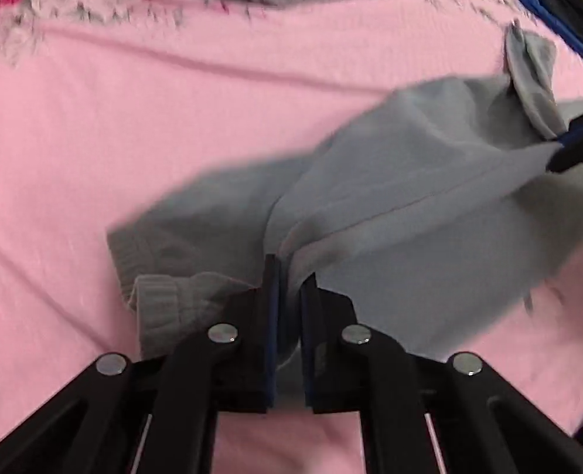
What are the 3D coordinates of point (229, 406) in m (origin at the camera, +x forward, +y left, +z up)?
(0.072, 0.013, -0.038)

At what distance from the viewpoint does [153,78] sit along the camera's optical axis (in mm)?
256

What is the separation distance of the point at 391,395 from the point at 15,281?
0.214m

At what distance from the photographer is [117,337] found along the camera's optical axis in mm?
175

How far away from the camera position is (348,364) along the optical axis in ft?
0.255

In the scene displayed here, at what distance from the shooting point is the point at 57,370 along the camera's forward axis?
0.157 meters

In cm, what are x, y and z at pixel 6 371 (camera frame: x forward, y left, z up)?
(14.8, 15.9, -8.7)

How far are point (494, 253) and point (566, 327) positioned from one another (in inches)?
3.19

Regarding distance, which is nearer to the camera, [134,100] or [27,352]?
[27,352]

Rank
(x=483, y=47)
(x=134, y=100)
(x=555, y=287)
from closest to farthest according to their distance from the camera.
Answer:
(x=555, y=287)
(x=134, y=100)
(x=483, y=47)

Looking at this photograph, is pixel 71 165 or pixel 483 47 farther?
pixel 483 47

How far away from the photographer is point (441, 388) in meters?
0.070

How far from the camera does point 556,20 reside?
445 mm

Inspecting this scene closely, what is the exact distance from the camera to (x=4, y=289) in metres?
0.167

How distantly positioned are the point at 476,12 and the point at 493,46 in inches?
3.64

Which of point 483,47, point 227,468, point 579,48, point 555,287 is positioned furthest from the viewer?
point 579,48

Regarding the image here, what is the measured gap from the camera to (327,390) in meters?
0.072

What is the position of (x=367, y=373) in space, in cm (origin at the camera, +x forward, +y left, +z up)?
(7.2, -1.6, -3.0)

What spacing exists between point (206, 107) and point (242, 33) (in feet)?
0.333

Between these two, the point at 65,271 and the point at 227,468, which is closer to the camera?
the point at 227,468

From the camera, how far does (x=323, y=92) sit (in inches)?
10.85

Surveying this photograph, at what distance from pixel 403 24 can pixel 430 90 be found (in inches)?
4.62
